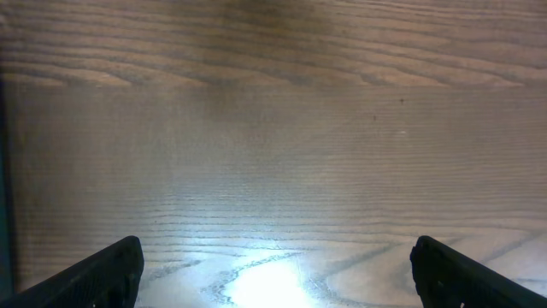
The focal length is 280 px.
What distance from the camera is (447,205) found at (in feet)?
1.068

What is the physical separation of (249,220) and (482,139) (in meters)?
0.291

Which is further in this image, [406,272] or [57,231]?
[406,272]

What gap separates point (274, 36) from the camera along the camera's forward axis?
29.3 cm

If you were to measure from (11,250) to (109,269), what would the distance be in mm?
290

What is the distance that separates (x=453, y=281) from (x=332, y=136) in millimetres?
240

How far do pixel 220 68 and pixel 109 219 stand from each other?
19.0 centimetres

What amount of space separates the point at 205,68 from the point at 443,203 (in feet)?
1.014

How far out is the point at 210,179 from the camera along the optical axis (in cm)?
29.0

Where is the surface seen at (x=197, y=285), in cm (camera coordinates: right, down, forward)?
(-8.3, 13.8, 29.2)

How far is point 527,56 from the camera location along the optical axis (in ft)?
1.092

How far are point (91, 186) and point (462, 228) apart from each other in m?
0.415

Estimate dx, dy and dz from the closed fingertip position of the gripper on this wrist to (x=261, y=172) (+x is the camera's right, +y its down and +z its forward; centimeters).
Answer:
(-1.4, -1.5, 20.1)

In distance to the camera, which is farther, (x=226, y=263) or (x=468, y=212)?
(x=468, y=212)

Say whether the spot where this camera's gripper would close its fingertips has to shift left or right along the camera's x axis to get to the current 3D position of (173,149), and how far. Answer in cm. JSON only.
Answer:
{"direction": "left", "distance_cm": 10.4}

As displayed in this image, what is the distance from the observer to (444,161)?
32.3 cm

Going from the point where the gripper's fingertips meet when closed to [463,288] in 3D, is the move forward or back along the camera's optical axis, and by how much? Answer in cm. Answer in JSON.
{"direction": "back", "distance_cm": 2.8}

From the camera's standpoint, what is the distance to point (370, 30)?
0.306m

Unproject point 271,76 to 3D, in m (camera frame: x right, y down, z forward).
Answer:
(-0.005, -0.083, 0.294)

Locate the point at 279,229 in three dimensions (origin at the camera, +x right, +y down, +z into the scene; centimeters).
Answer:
(0.3, 8.1, 30.1)

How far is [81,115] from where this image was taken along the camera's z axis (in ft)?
0.892

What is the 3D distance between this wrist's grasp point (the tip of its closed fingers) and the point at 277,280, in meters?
0.232

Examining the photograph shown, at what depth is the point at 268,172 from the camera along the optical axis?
0.297 meters

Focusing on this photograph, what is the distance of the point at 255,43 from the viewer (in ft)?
0.954
